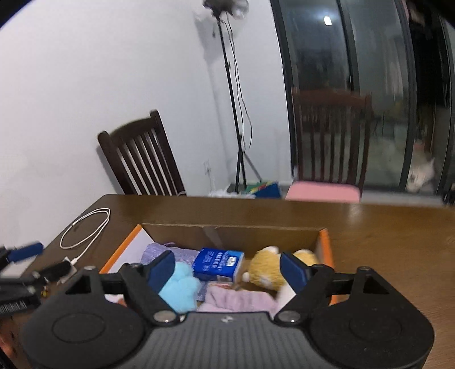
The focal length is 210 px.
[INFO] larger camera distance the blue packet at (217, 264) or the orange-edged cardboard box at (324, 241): The blue packet
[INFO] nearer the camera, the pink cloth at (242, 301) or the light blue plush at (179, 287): The pink cloth
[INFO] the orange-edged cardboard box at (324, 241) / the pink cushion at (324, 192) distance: 75.7 centimetres
